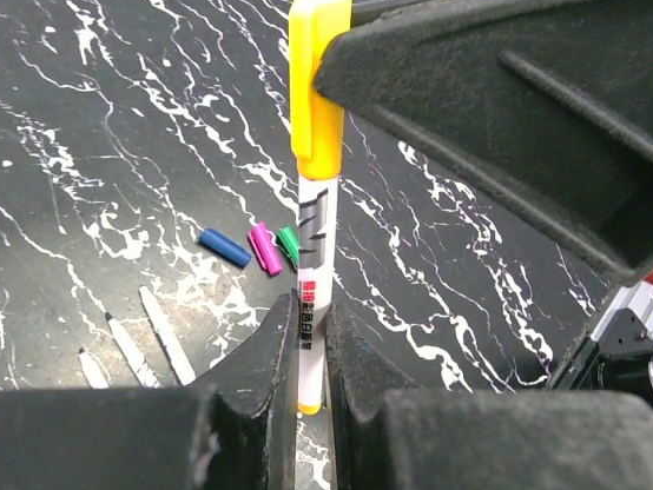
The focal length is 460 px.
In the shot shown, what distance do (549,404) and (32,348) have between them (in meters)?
0.324

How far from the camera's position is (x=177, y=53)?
40.6 centimetres

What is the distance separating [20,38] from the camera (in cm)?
35.2

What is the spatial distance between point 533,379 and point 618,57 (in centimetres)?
41.3

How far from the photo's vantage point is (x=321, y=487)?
0.323 metres

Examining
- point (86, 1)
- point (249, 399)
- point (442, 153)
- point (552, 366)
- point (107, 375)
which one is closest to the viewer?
point (249, 399)

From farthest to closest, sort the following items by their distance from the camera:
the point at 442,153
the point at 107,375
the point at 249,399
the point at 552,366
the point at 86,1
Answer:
the point at 552,366 → the point at 86,1 → the point at 107,375 → the point at 442,153 → the point at 249,399

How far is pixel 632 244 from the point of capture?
0.101 m

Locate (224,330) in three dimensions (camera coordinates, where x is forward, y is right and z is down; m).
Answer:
(0.336, -0.074, 0.062)

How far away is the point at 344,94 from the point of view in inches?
3.61

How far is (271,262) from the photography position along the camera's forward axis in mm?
361

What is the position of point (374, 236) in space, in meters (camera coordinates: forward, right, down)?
(0.422, 0.043, -0.008)

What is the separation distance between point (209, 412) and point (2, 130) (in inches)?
14.59

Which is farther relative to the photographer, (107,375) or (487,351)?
(487,351)

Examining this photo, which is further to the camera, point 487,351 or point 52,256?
point 487,351

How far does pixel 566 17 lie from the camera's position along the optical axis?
0.271 ft

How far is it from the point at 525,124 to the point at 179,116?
1.127ft

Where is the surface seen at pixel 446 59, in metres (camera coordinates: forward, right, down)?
(0.087, 0.022, -0.035)

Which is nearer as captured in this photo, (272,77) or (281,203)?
(281,203)

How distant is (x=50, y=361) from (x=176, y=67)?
259 mm

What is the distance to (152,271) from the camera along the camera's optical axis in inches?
12.99

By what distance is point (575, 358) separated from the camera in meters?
0.470

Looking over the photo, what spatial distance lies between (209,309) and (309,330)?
0.215 metres
